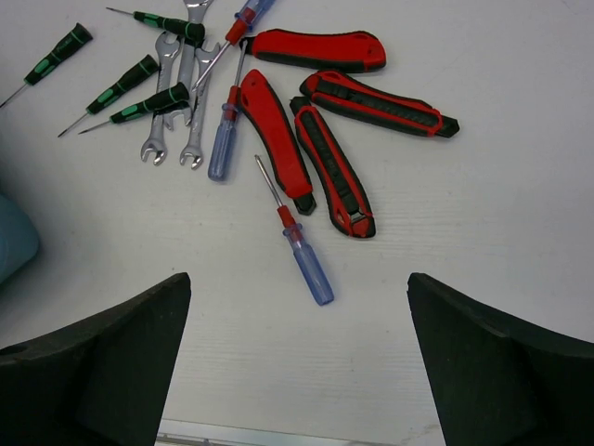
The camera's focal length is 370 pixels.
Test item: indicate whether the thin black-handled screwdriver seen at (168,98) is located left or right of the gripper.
left
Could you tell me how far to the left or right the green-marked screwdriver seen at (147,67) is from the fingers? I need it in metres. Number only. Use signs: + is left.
0.168
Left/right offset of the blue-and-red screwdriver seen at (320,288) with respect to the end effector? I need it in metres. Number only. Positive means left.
-0.021
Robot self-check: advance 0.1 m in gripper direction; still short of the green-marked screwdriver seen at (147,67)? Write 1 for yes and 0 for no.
1
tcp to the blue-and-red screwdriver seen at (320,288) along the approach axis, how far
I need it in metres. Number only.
0.102
